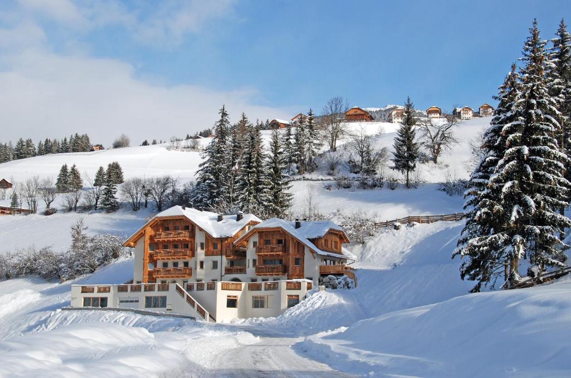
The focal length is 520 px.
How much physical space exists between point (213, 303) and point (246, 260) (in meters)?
9.52

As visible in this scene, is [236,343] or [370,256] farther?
[370,256]

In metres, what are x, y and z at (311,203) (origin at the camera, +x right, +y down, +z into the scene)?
(3.58, 2.04, 71.31)

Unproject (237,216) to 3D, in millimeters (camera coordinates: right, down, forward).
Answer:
(-5266, 2953, 56406)

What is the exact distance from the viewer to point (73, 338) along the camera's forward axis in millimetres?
13945

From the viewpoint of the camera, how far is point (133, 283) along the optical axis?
54219 mm

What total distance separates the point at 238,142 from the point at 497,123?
50.1 meters

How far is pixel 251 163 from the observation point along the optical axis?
6719 centimetres

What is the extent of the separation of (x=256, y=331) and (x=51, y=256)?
42934 millimetres

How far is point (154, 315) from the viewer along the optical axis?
39844mm

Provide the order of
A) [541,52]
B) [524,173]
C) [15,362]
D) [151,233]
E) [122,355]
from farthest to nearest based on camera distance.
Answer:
[151,233] > [541,52] > [524,173] > [122,355] > [15,362]

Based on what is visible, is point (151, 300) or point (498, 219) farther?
point (151, 300)

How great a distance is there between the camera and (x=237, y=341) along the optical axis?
2372cm

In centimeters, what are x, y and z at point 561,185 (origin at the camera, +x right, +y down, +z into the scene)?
(1576, -21, 2953)

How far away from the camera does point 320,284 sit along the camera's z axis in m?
47.1

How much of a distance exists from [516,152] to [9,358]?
87.4ft

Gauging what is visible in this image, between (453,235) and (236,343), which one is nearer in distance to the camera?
(236,343)

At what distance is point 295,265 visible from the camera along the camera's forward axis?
49062 mm

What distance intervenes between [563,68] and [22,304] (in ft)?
187

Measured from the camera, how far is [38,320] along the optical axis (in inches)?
1886

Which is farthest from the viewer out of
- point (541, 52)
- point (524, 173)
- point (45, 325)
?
point (45, 325)

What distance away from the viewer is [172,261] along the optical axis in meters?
54.9

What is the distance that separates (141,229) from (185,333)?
30.4m
